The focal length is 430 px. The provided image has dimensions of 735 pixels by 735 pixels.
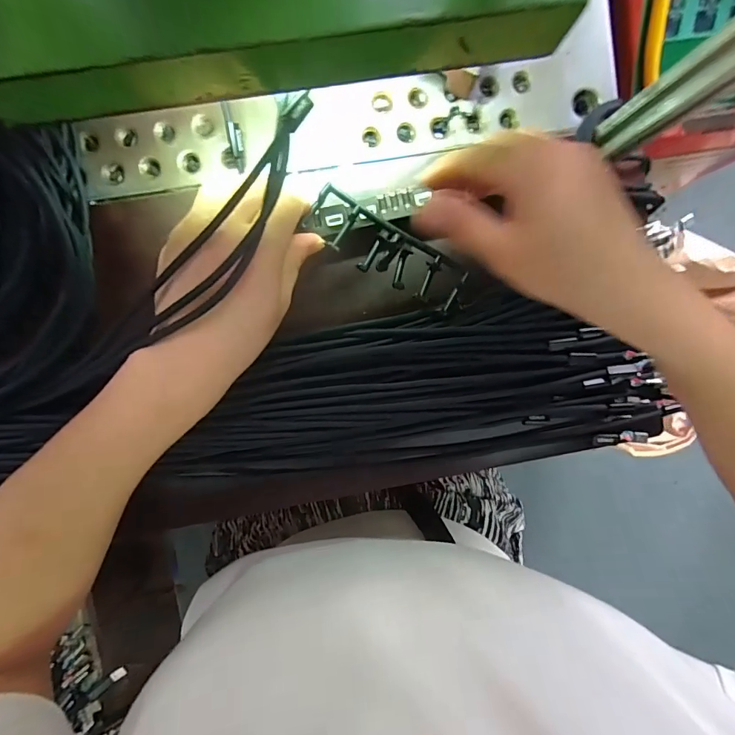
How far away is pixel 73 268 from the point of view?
26.4 cm

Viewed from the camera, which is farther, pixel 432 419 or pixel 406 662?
pixel 432 419

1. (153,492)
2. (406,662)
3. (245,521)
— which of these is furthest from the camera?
(153,492)

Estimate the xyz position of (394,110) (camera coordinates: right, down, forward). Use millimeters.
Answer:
(19, -175, 305)

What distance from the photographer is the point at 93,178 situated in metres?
0.295

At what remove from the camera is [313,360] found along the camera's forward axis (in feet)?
0.978

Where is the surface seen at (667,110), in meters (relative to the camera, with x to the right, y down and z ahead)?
(0.157, -0.133, 0.229)

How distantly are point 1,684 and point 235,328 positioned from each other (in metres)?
0.228

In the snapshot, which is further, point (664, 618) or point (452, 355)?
point (664, 618)

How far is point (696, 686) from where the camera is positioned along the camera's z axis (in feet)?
0.610

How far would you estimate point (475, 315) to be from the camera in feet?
0.950

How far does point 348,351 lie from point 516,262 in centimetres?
12.5

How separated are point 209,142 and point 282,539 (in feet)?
1.159

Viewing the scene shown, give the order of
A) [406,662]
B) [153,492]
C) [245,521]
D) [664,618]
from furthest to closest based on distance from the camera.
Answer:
[664,618] → [153,492] → [245,521] → [406,662]

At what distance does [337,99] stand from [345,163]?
0.143 feet

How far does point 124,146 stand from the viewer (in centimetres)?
29.5

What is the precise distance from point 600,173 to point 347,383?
0.188m

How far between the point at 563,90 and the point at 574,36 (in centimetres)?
3.5

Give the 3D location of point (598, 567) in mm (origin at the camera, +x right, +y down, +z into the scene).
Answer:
(672, 579, 1215)

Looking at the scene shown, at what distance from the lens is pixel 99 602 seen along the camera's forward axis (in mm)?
641

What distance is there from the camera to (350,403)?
309 mm

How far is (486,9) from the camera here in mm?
178

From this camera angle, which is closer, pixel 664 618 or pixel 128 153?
pixel 128 153
